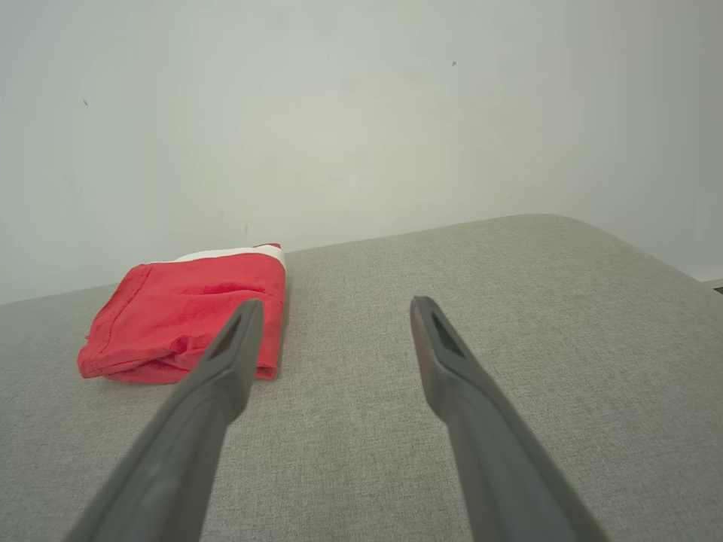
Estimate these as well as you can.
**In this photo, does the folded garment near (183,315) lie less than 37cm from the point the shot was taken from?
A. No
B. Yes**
B. Yes

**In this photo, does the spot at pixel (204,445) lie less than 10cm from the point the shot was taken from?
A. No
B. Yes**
B. Yes

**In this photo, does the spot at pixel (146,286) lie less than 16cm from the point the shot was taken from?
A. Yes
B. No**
B. No

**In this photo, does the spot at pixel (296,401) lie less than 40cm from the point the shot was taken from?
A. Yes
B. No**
A. Yes

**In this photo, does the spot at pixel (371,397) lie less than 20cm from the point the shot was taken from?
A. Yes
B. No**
B. No

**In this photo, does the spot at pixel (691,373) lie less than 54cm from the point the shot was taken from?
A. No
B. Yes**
B. Yes

